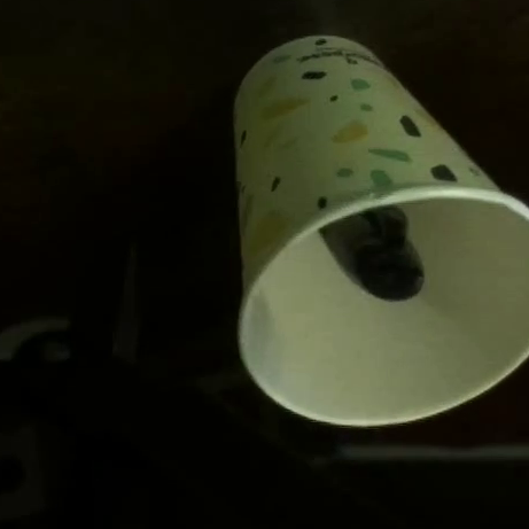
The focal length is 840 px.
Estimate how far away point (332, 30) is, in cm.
29.4
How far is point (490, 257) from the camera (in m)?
0.24
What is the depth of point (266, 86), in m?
0.28
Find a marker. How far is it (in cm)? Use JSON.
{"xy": [376, 257], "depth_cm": 19.3}
